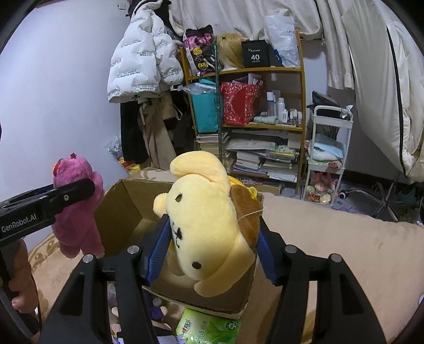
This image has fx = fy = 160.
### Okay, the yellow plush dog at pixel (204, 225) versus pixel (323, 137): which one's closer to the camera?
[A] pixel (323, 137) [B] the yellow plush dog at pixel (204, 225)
B

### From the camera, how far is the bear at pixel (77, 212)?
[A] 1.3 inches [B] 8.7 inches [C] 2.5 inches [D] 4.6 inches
D

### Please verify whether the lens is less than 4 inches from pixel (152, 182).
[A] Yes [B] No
B

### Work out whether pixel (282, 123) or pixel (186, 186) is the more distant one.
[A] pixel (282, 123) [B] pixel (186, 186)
A

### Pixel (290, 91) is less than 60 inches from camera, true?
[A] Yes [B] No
A

